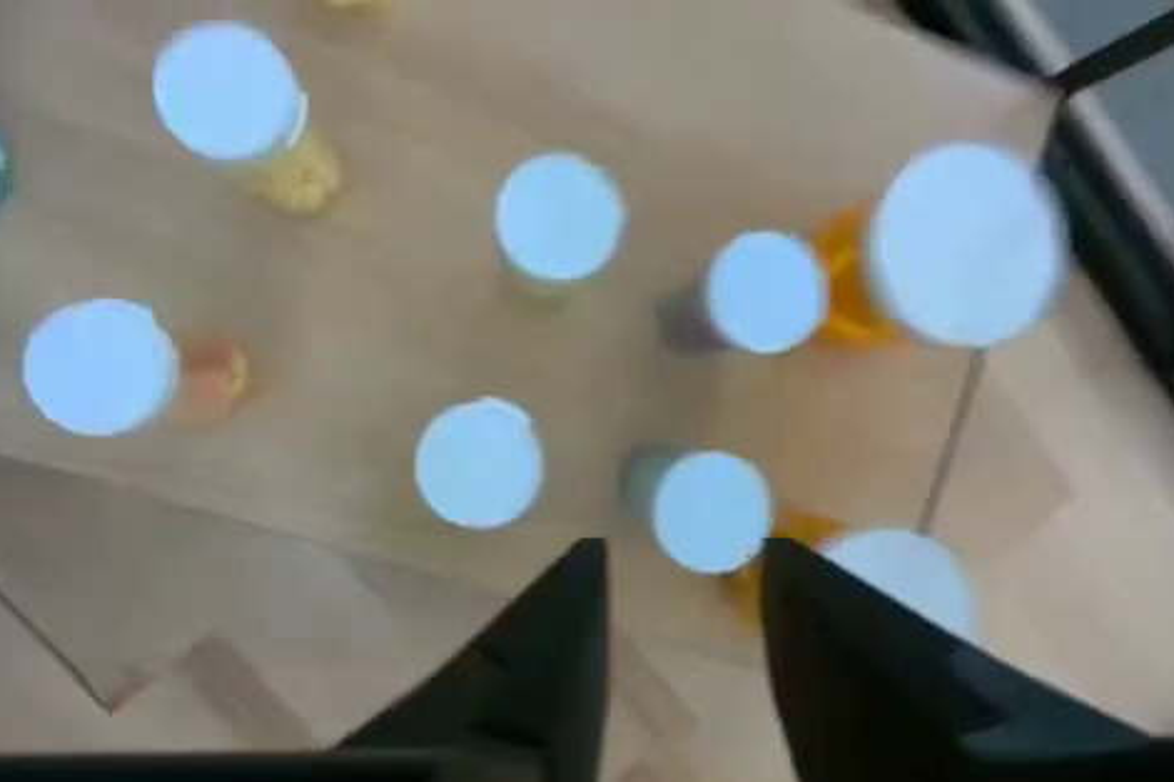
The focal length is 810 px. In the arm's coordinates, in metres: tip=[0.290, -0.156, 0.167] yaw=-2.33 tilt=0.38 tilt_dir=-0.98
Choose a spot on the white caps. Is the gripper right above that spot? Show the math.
White caps: pixel (706, 509)
Spot straight below the gripper: (647, 532)
Offset right in the image ≈ 0.013 m
Offset up in the image ≈ 0.005 m
Image right, in the arm's axes = (cos(yaw), sin(yaw)) = (cos(-2.33), sin(-2.33)) = (-0.688, -0.725)
Image up, in the arm's axes = (-sin(yaw), cos(yaw)) = (0.725, -0.688)
Move = offset right × image right + offset up × image up = 0.013 × (-0.688, -0.725) + 0.005 × (0.725, -0.688) = (-0.005, -0.013) m
New position = tip + move = (0.290, -0.156) + (-0.005, -0.013) = (0.285, -0.169) m
Distance to move = √((-0.005)² + (-0.013)²) = 0.014 m
Lined up (within 0.02 m)? 0.014 < 0.02, so yes
